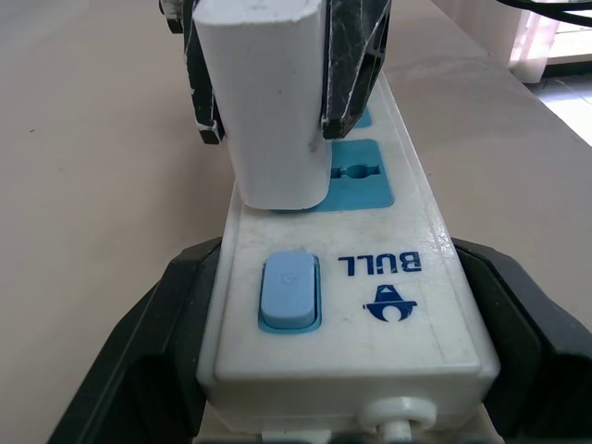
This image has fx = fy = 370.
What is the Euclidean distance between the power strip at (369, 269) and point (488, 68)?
19.8 centimetres

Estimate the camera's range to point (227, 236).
9.3 centimetres

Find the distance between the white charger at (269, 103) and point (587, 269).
11.5 centimetres

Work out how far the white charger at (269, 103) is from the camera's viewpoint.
6.3 centimetres

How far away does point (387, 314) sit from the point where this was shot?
7.2 centimetres

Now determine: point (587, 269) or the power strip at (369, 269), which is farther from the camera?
point (587, 269)

